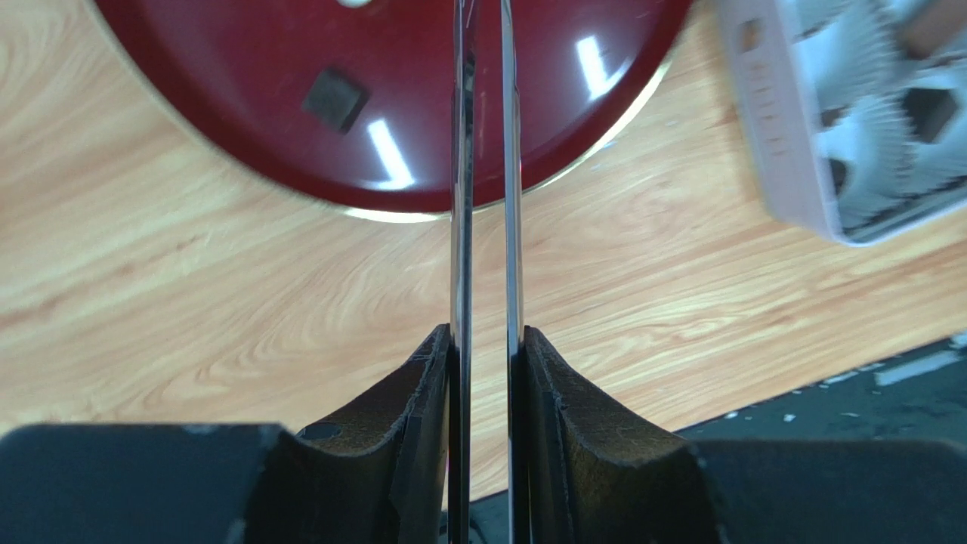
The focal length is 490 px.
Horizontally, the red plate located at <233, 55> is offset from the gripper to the left.
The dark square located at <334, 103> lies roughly 0.168 m from the fingertips.
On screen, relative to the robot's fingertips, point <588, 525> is lower.
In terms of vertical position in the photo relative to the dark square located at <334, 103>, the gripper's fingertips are further down.
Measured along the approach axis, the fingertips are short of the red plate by 0.172 m.
